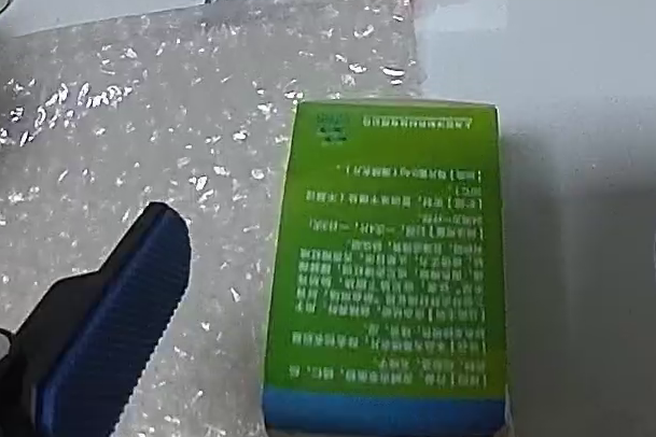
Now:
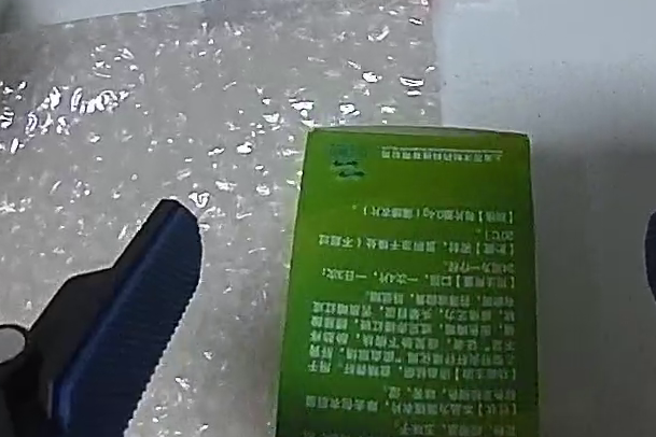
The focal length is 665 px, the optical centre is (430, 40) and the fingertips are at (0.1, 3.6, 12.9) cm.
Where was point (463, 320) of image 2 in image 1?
[436, 266]
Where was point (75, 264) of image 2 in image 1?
[77, 252]
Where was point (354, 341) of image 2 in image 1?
[337, 284]
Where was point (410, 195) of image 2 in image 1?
[389, 156]
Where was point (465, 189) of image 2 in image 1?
[438, 151]
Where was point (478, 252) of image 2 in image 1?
[449, 206]
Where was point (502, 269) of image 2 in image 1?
[471, 221]
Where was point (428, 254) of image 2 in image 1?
[404, 208]
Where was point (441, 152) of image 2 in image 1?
[416, 119]
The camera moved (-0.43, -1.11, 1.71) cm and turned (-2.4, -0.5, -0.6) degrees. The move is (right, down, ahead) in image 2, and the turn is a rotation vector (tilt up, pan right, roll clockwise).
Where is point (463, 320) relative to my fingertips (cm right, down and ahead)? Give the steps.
Same point in image 1: (436, 266)
Lens distortion: too large to triangulate
Estimated depth ~ 11.4 cm
Right of the camera ~ 0.6 cm
Down from the camera ~ 5.1 cm
Offset = (right, down, depth) - fingertips = (0.6, 5.1, 11.4) - (0.1, 3.6, 12.9) = (0.5, 1.5, -1.5) cm
If I closed now, would that point be between the fingertips? maybe
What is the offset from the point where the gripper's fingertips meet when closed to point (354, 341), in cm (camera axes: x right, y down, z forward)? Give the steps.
Same point in image 1: (337, 284)
Lens distortion: too large to triangulate
Estimated depth ~ 11.0 cm
Right of the camera ~ -1.3 cm
Down from the camera ~ 5.4 cm
Offset = (right, down, depth) - fingertips = (-1.3, 5.4, 11.0) - (0.1, 3.6, 12.9) = (-1.4, 1.8, -1.9) cm
If I closed now, would that point be between the fingertips? maybe
